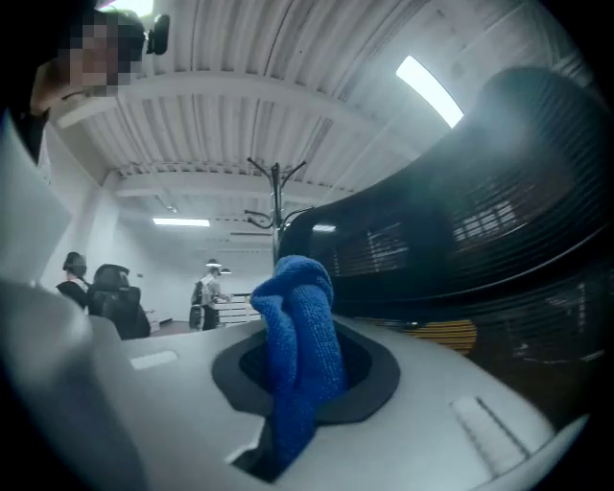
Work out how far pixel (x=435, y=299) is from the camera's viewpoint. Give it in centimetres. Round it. 9 centimetres
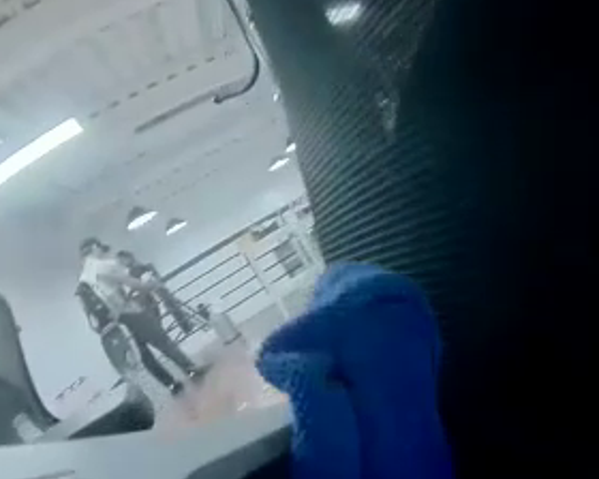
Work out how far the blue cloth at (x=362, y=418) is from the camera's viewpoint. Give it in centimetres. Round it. 7 centimetres
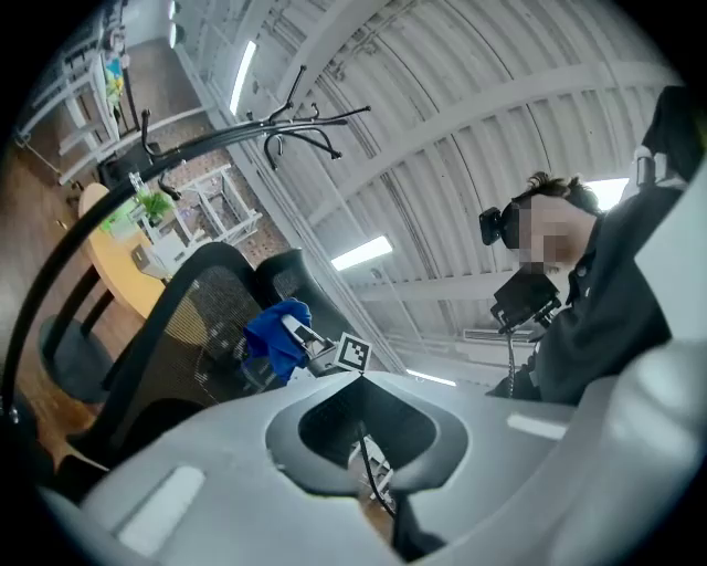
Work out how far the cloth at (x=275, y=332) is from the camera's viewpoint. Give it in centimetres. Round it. 30 centimetres
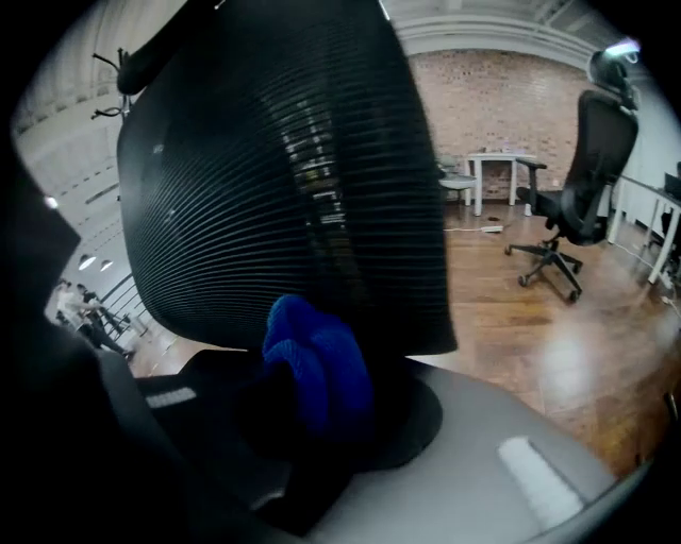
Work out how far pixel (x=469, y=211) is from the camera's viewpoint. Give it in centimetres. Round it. 169 centimetres
